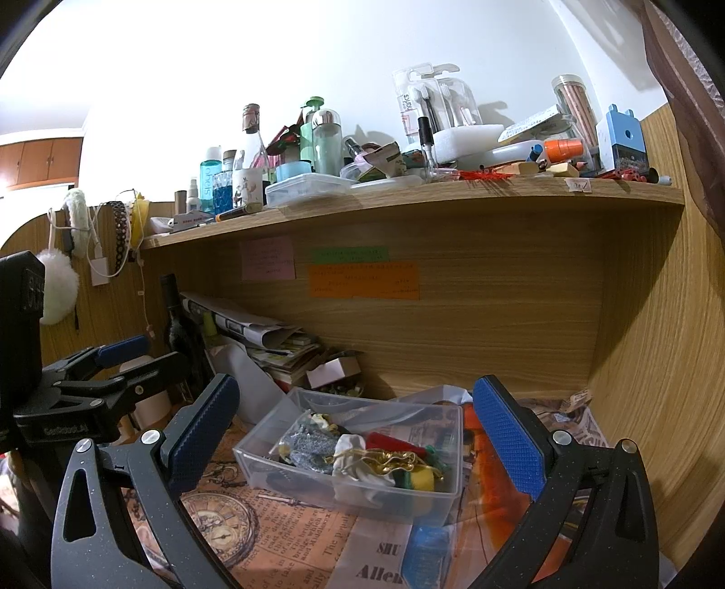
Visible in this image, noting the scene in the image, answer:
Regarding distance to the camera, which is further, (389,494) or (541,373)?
(541,373)

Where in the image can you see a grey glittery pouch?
[313,446]

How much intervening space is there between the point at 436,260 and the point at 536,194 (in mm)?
256

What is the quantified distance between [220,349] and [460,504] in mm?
430

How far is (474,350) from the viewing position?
429 millimetres

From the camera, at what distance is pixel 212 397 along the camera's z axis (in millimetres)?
88

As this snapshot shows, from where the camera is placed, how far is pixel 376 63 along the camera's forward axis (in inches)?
14.69

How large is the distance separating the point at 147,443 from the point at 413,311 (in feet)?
1.41

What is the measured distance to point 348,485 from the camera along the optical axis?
0.24 meters

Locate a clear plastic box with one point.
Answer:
(254,458)

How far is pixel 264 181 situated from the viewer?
0.32 metres

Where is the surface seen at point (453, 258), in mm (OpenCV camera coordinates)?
(150, -64, 410)

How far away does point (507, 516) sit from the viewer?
21.2 cm

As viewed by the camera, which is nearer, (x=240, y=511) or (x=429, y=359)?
(x=240, y=511)

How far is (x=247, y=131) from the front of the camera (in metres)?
0.31

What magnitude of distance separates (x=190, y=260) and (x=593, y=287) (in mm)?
765

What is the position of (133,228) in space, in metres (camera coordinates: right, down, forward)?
(-0.391, -0.127, 0.365)

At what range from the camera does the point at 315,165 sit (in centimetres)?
35.0

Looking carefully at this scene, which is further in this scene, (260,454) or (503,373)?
(503,373)
